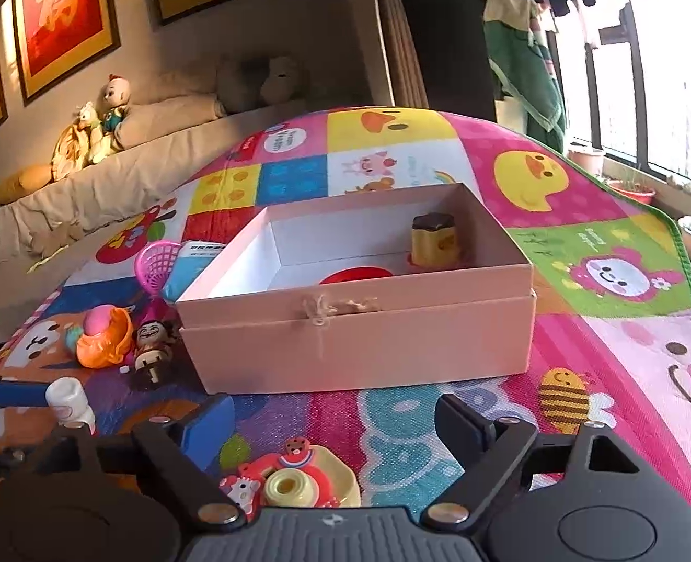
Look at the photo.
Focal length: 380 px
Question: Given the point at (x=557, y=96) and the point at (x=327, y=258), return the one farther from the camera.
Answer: the point at (x=557, y=96)

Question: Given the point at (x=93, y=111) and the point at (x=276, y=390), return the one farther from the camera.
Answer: the point at (x=93, y=111)

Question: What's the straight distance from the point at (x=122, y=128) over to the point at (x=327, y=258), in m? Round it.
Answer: 1.4 metres

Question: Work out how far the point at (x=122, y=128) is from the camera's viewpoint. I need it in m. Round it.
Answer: 1.3 metres

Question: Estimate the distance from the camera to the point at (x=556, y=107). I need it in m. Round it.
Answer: 1.2 metres

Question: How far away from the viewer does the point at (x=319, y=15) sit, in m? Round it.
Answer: 1.2 metres

